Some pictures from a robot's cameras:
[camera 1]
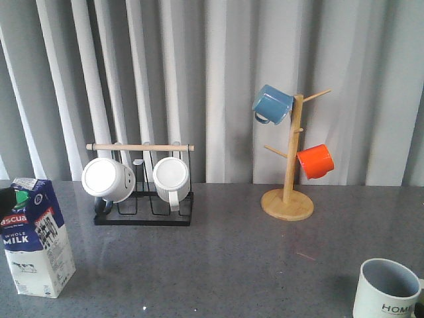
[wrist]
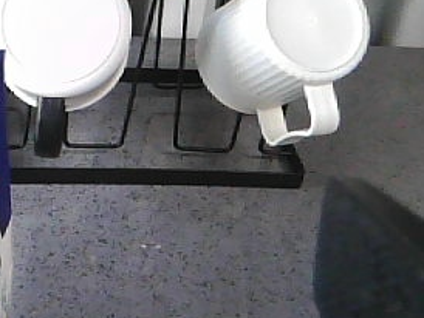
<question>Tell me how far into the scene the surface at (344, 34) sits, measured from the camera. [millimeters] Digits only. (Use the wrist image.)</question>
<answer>458</answer>
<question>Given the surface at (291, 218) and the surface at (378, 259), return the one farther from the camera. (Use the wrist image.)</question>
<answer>surface at (291, 218)</answer>
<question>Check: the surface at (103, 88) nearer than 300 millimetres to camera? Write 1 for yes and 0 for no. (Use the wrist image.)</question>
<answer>0</answer>
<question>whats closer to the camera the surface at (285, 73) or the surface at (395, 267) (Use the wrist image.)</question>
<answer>surface at (395, 267)</answer>
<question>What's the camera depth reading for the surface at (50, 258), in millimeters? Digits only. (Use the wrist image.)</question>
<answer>473</answer>
